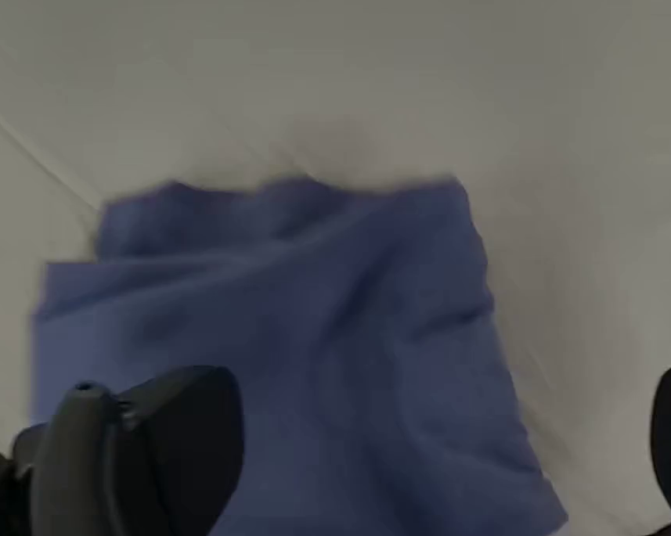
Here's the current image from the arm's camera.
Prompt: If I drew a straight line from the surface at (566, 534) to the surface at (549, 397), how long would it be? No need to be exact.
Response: 9 cm

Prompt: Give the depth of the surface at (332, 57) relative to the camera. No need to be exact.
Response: 28 cm

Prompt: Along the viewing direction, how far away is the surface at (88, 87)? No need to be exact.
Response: 26 cm

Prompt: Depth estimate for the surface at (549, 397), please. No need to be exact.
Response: 24 cm

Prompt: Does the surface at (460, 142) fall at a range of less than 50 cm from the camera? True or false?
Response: True

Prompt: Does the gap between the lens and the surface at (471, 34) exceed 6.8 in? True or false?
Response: True

